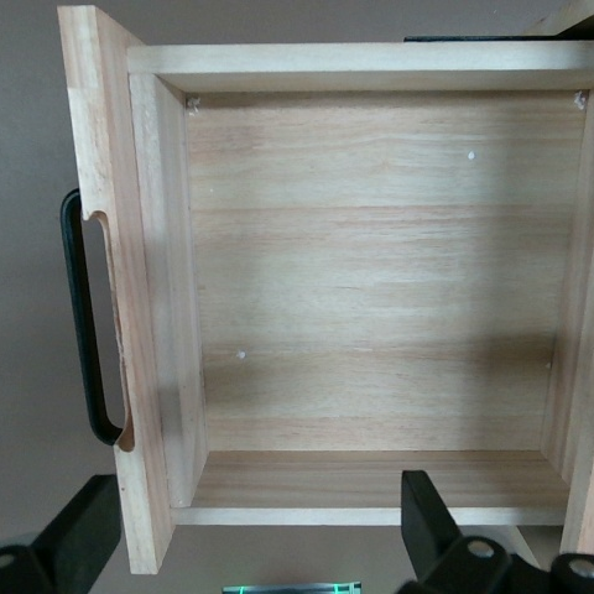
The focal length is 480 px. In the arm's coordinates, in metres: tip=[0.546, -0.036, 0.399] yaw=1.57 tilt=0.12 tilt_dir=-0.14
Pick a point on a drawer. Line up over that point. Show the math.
Drawer: at (378, 274)
Spot straight below the gripper: (278, 304)
Error right in the image ≈ 0.069 m
Error up in the image ≈ 0.022 m
Image right, in the arm's axes = (cos(yaw), sin(yaw)) = (cos(1.57), sin(1.57)) = (0.001, 1.000)
Image up, in the arm's axes = (-sin(yaw), cos(yaw)) = (-1.000, 0.001)
Move = error right × image right + error up × image up = 0.069 × (0.001, 1.000) + 0.022 × (-1.000, 0.001) = (-0.022, 0.069) m
Goal = tip + move = (0.546, -0.036) + (-0.022, 0.069) = (0.524, 0.033) m
Distance to move = √((-0.022)² + 0.069²) = 0.072 m
Lined up before the move (within 0.02 m)? 0.072 ≥ 0.02, so no
